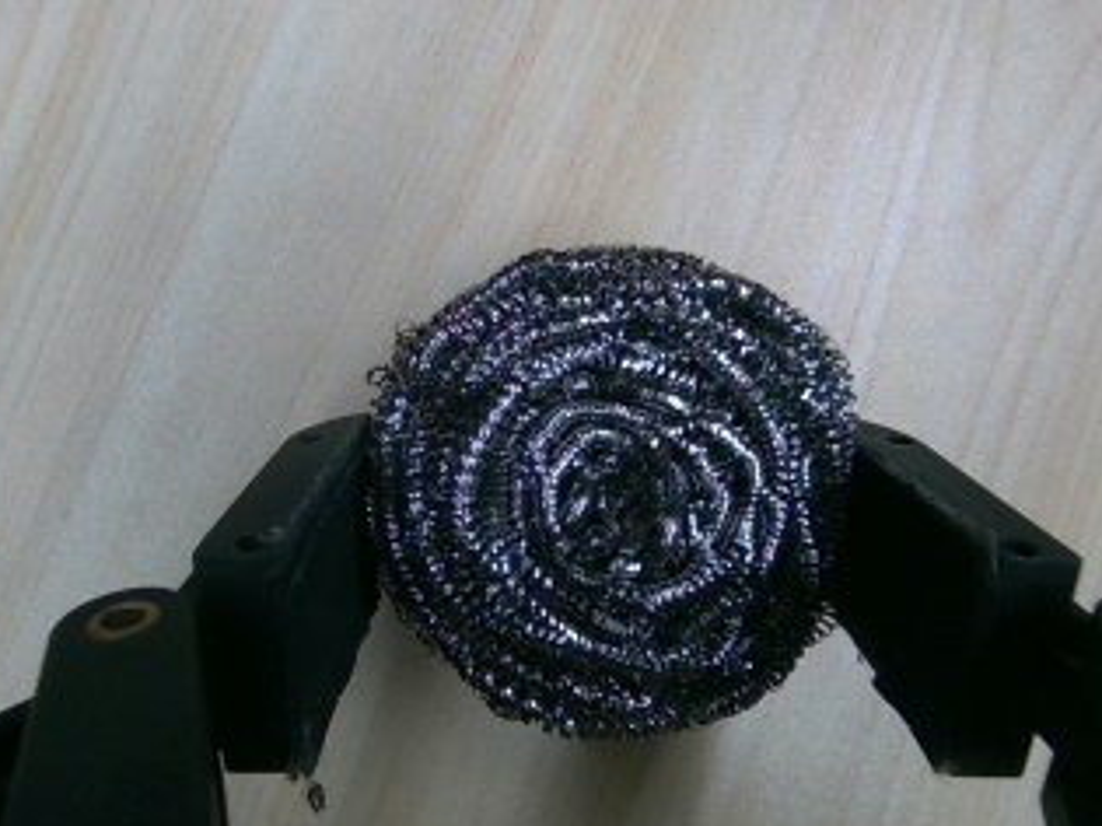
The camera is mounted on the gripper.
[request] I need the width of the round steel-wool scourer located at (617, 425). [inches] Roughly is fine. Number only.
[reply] 2
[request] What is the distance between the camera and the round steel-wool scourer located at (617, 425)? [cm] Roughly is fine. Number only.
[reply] 8
